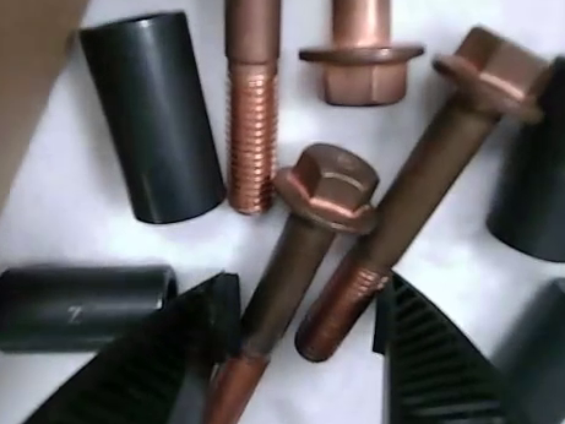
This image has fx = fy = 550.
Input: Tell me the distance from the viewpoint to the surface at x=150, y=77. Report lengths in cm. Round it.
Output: Depth: 10 cm.
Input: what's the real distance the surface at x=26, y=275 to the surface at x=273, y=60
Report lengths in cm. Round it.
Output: ~8 cm
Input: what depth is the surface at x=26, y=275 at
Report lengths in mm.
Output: 129 mm, roughly.
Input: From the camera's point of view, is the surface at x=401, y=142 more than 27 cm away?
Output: no
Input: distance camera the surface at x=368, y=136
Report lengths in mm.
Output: 123 mm from the camera.
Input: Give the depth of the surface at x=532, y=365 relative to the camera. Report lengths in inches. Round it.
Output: 5 in.
